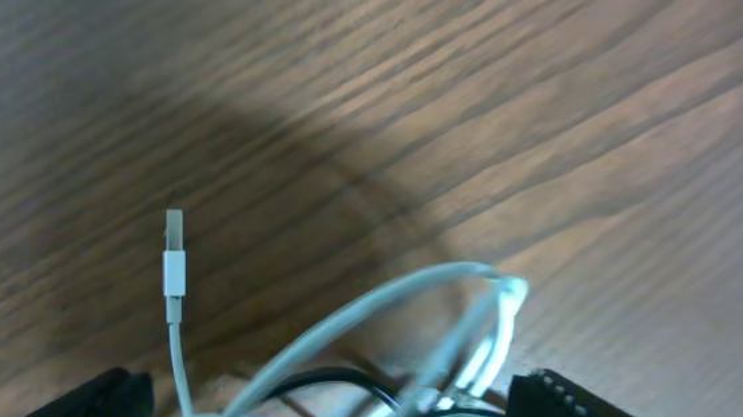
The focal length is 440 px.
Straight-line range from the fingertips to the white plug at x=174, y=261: 0.074 m.
